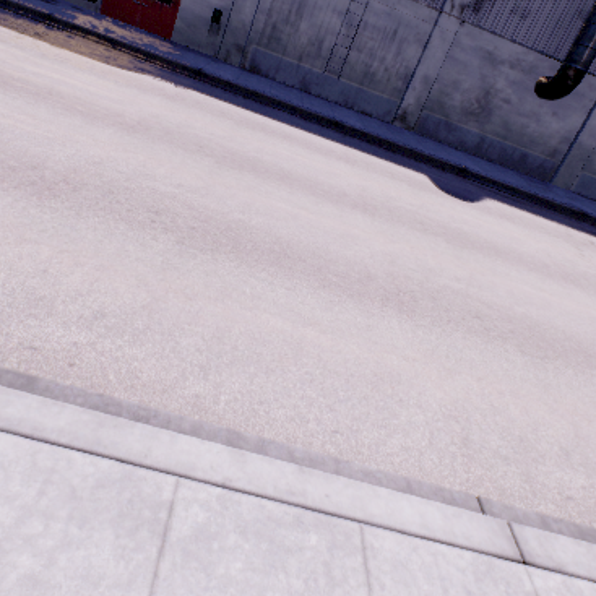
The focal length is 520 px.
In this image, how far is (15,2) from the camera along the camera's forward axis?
15342 mm

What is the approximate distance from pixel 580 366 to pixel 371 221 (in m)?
4.32

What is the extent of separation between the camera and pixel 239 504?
353 cm

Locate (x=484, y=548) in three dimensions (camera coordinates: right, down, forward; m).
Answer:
(1.31, 1.70, 3.95)

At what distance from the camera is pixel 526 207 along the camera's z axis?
57.7 feet

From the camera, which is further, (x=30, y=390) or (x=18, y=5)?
(x=18, y=5)

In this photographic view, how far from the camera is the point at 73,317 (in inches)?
188

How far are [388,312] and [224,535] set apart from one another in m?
4.31

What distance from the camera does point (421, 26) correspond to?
786 inches

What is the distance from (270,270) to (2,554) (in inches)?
179

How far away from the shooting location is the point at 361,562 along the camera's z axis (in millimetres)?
3514

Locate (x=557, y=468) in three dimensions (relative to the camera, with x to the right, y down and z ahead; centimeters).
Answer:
(262, 167, 557)

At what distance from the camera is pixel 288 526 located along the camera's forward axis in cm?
353

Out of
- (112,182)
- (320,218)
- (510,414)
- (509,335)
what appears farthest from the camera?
(320,218)

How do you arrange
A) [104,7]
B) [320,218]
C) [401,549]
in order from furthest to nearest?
[104,7] > [320,218] > [401,549]

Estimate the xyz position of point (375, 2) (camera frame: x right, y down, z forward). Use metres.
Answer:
(3.18, -11.98, 19.47)

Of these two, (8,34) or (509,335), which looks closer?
(509,335)

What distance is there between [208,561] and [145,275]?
332 cm

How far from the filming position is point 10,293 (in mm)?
4733

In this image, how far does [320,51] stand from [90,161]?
617 inches

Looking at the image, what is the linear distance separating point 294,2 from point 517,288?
51.5 ft

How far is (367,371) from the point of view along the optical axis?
578 cm

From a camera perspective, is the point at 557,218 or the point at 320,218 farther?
the point at 557,218
